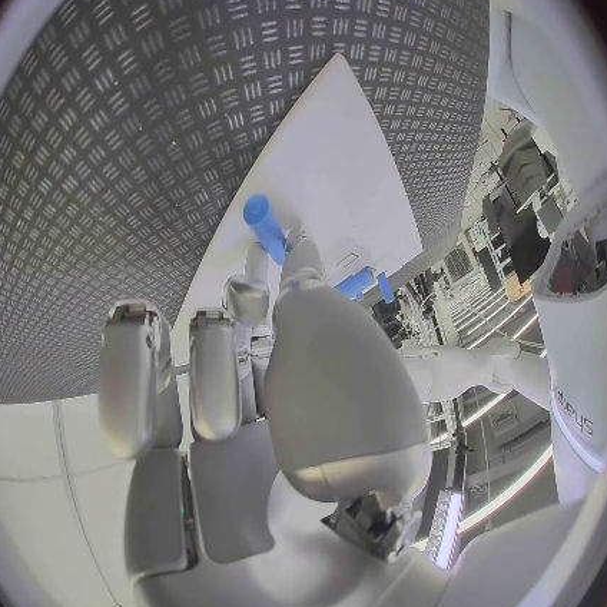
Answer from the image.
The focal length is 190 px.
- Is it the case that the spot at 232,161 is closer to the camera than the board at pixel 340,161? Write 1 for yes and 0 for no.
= 1
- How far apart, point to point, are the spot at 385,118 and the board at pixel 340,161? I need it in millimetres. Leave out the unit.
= 33
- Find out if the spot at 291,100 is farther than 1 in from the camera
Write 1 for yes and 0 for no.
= 1
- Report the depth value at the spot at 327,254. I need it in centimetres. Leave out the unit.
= 17.8
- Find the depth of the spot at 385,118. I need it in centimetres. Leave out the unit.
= 8.1
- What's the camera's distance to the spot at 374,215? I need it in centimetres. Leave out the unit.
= 15.7
